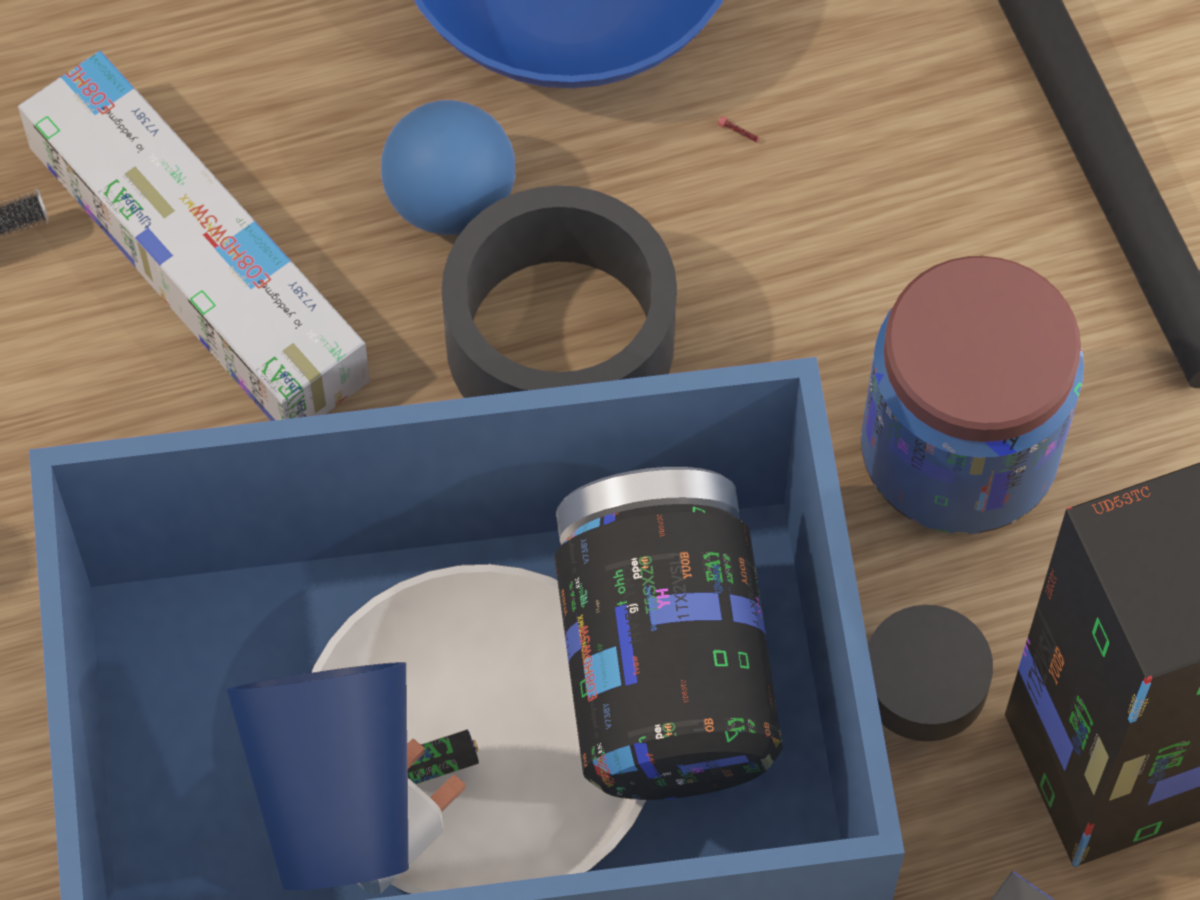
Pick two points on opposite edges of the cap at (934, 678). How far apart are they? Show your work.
True size ≈ 5.4 cm
Endpoints: (921, 605), (945, 738)
Apparent size = √((945 - 921)² + (738 - 605)²) = 135 px
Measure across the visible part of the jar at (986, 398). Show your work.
True size ≈ 8.0 cm
Endpoints: (872, 366), (1070, 422)
Apparent size = √((1070 - 872)² + (422 - 366)²) = 206 px
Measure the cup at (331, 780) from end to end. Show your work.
True size ≈ 7.8 cm
Endpoints: (316, 672), (346, 884)
Apparent size = √((346 - 316)² + (884 - 672)²) = 214 px
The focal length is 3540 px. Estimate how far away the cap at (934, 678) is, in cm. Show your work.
Depth = focal length · true size / apparent size = 3540 · 5.4 / 135 = 141.6 cm
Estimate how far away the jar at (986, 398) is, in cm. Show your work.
Depth = focal length · true size / apparent size = 3540 · 8.0 / 206 = 137.5 cm
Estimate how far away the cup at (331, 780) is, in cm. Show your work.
Depth = focal length · true size / apparent size = 3540 · 7.8 / 214 = 129.0 cm
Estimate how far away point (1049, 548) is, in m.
1.445
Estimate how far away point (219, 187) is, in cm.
147.3
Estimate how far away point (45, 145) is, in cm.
149.4
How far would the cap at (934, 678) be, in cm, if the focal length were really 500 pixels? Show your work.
Depth = focal length · true size / apparent size = 500 · 5.4 / 135 = 20.0 cm
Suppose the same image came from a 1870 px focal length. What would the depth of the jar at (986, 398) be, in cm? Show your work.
Depth = focal length · true size / apparent size = 1870 · 8.0 / 206 = 72.6 cm
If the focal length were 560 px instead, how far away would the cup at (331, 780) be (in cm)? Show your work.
Depth = focal length · true size / apparent size = 560 · 7.8 / 214 = 20.4 cm
